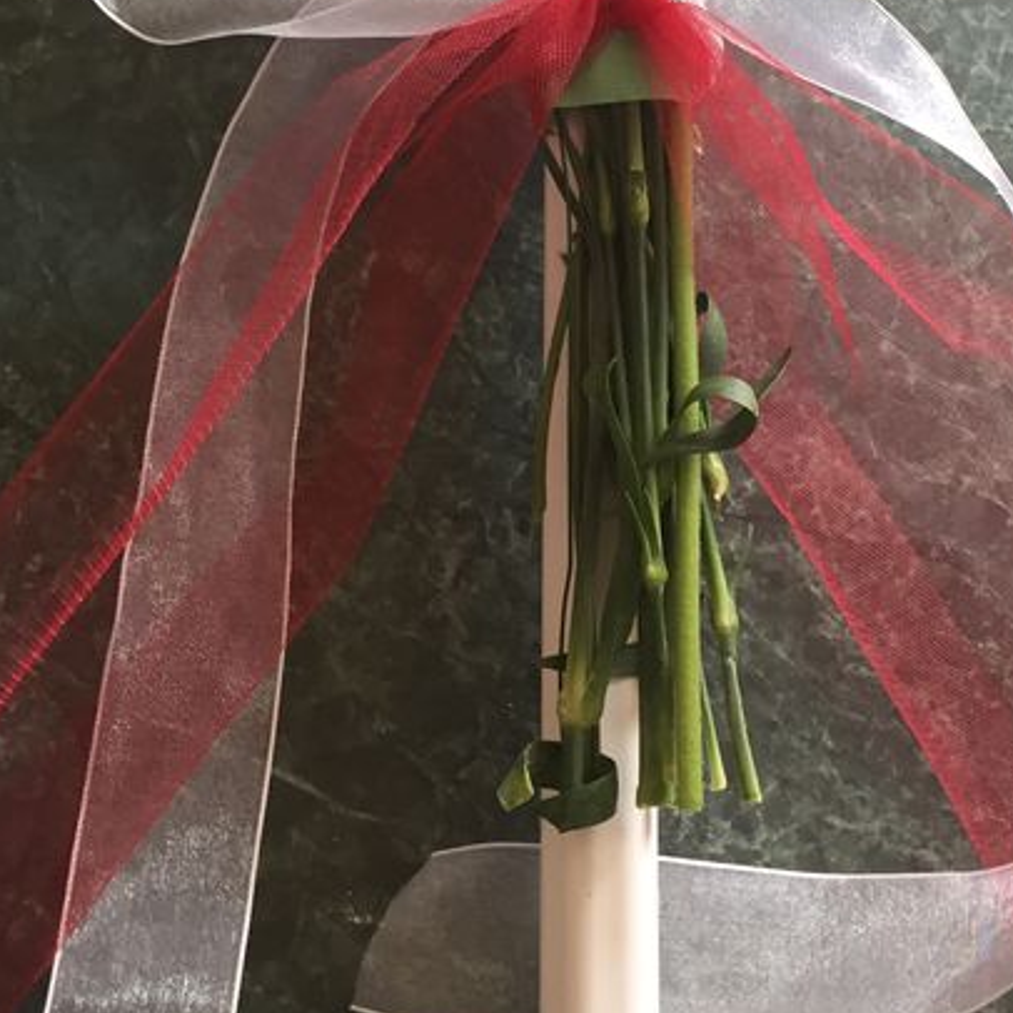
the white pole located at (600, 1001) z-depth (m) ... 0.788
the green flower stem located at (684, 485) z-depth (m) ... 0.799
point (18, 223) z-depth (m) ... 0.873
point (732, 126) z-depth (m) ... 0.823
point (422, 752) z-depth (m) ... 0.854
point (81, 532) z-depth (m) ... 0.819
